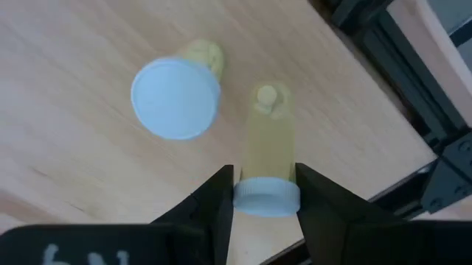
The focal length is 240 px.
The Euclidean distance from the gripper fingertips to the yellowish bottle located at (266, 188) is 2.4 centimeters.
